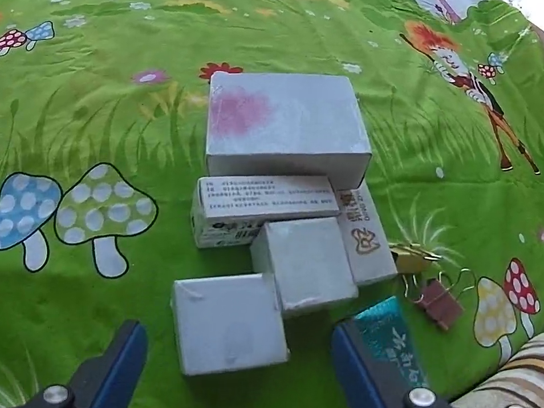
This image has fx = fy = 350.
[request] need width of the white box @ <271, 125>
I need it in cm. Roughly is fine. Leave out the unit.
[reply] 9
